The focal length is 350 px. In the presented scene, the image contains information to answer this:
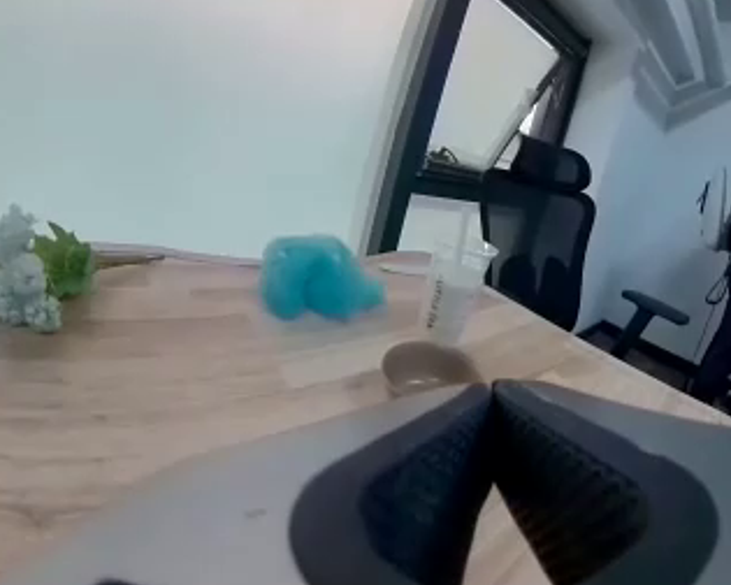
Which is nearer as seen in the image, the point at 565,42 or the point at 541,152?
the point at 541,152

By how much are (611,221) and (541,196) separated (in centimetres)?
88.1

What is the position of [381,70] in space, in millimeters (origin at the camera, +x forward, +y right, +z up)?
(918, 14, 650)

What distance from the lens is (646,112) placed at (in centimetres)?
128.5

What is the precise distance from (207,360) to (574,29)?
5.847ft

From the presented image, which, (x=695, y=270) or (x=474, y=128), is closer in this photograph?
(x=474, y=128)

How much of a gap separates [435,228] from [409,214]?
0.503 feet

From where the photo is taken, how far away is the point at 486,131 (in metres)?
1.410

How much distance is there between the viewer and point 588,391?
42.7 cm

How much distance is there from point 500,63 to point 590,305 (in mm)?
1524

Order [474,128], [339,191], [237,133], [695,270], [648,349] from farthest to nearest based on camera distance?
[648,349] > [695,270] > [474,128] > [339,191] > [237,133]

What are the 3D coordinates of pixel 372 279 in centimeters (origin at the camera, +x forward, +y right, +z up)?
(58.3, 1.1, 2.0)

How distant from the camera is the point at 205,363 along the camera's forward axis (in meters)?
0.386

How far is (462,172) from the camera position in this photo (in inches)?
47.36

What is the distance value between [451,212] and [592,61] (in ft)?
3.426

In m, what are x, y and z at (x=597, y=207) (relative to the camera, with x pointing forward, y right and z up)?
(1.321, 1.048, 0.355)

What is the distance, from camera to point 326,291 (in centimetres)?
51.7

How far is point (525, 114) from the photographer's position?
55.60 inches

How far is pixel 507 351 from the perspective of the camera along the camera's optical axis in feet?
1.668

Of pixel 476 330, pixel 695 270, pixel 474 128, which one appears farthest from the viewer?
pixel 695 270

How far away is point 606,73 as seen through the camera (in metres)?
1.102

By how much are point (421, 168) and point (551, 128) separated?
32.87 inches
